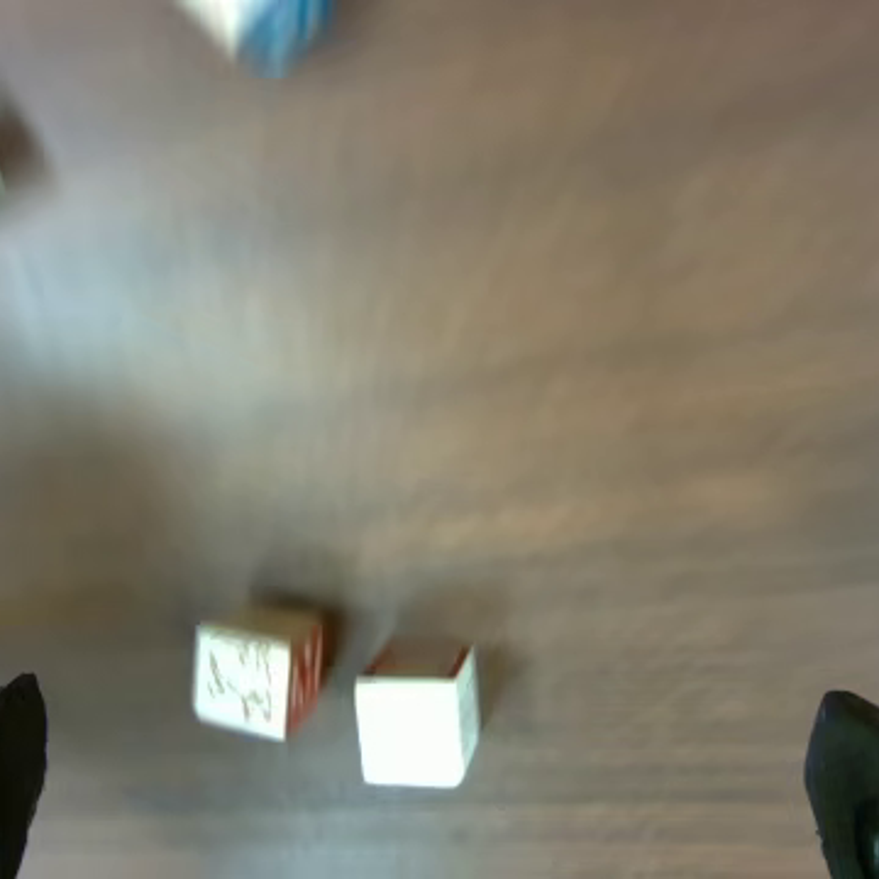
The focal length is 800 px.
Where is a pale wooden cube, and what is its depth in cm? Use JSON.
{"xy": [416, 694], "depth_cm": 23.0}
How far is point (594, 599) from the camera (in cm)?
24.2
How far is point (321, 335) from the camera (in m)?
0.26
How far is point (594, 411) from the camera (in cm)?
23.6
